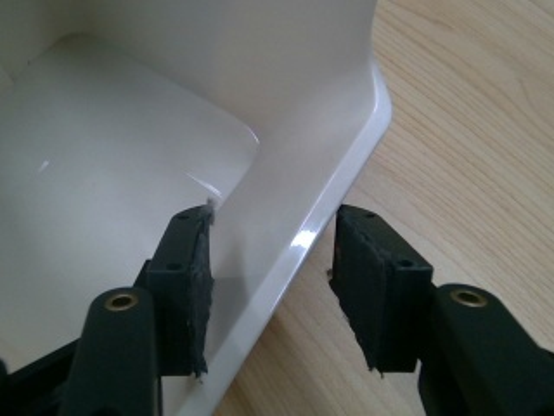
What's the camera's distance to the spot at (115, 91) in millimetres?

I'd estimate 180 millimeters.

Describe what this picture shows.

A black two-fingered gripper is positioned with its fingers on either side of the rim of a glossy white container, which rests on a light wood-grain surface.

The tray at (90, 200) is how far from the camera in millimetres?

Close to 158 millimeters.

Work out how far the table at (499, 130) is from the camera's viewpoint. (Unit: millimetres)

Close to 185 millimeters.

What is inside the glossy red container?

The container is white, not red, and no objects are visible inside it.

